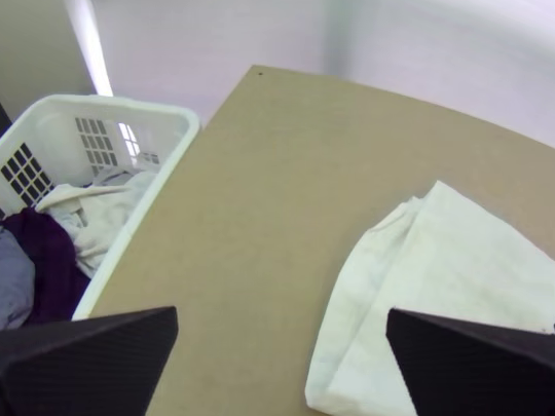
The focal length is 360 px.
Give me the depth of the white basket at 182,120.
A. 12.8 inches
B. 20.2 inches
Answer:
B
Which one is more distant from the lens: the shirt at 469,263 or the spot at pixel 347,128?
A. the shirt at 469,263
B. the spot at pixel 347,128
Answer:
B
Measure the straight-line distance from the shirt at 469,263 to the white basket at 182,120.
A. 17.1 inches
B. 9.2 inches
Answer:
A
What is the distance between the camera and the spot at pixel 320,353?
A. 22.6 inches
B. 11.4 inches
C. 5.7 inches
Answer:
B
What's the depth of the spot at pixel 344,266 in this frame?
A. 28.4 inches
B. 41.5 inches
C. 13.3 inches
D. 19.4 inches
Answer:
C
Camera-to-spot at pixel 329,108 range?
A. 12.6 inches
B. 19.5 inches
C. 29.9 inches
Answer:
B
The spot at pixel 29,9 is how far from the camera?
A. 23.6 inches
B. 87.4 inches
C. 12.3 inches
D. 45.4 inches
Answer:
A
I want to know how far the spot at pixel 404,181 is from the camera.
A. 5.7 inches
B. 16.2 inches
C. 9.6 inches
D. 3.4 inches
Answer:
B
